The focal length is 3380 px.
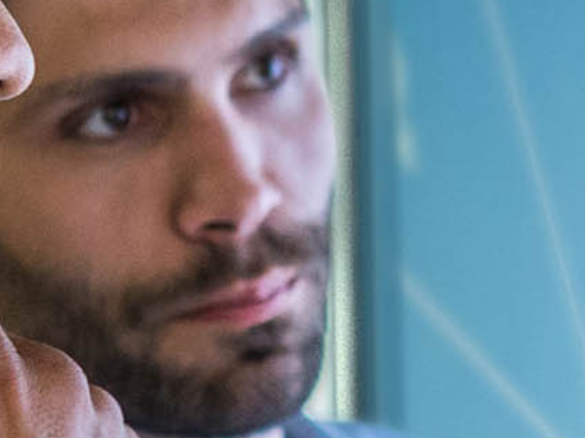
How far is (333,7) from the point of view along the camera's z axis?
2053mm

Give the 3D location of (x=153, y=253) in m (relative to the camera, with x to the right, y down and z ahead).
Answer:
(-0.06, 0.02, 1.52)

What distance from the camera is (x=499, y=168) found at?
1.84 metres

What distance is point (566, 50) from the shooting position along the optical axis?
174 cm

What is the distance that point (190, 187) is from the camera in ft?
5.02

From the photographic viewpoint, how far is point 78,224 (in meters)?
1.52

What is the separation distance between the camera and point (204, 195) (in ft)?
4.99

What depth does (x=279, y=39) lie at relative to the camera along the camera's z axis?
1.57 meters

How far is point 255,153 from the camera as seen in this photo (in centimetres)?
155

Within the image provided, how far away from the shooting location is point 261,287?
1.52 metres
